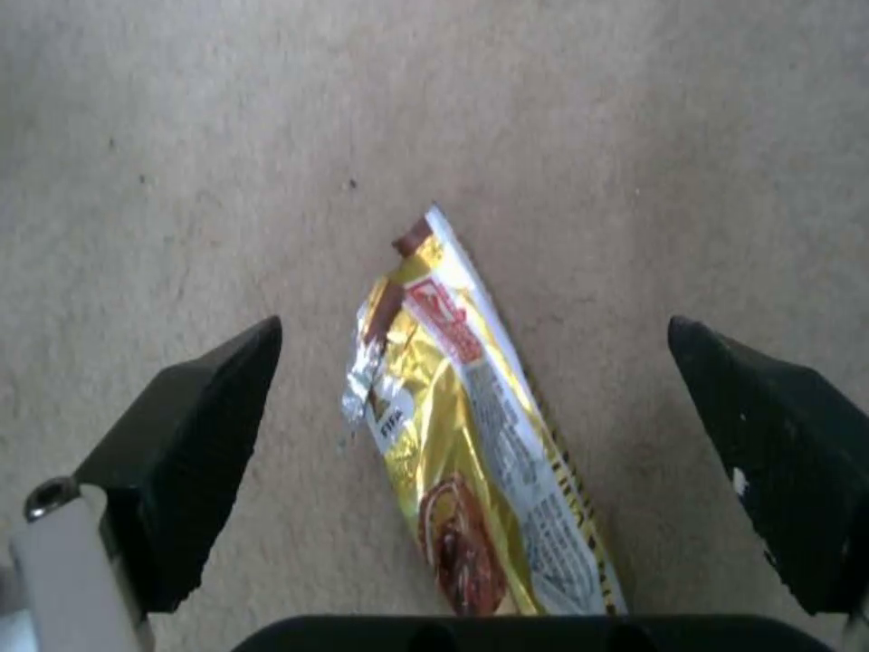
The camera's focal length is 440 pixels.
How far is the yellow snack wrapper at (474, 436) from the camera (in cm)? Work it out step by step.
Physical span ~ 6.1 cm
Edge pixels: (390, 478), (538, 405)
Span in the image = sqrt((538 - 390)**2 + (478 - 405)**2) = 165 px
Distance = focal length * physical span / span in the image = 440 * 6.1 / 165 = 16.3 cm
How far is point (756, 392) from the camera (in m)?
0.090
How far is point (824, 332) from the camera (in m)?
0.184
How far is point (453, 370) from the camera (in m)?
0.162
